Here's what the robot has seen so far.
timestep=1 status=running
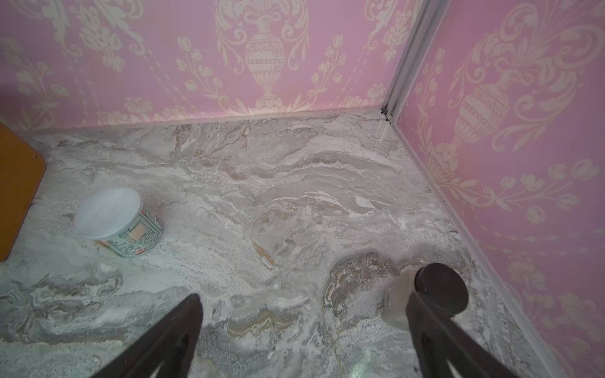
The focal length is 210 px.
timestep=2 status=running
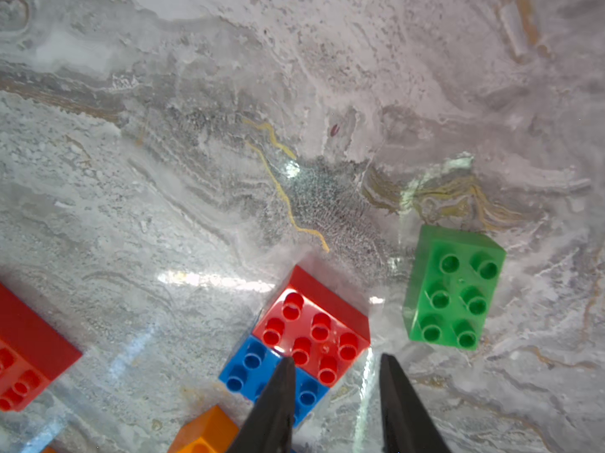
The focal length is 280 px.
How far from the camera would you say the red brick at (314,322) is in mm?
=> That's 131 mm.
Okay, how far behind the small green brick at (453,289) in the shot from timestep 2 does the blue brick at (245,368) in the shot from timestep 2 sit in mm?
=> That's about 28 mm.
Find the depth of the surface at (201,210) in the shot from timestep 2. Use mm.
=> About 148 mm.
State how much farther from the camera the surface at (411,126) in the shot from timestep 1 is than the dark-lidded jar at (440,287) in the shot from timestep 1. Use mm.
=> My estimate is 338 mm.
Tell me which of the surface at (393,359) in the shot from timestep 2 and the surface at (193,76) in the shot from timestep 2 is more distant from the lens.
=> The surface at (193,76) in the shot from timestep 2, by depth.
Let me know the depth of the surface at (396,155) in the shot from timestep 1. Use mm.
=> I'd estimate 451 mm.
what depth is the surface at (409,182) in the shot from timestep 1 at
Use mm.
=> Roughly 410 mm.
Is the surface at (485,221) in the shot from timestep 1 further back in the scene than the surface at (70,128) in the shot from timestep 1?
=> No
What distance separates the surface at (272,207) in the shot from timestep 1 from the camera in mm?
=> It's roughly 360 mm from the lens.
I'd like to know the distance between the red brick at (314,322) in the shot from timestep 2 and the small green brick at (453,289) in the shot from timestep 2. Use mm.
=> About 63 mm apart.
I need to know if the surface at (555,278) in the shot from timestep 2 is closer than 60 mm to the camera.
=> No
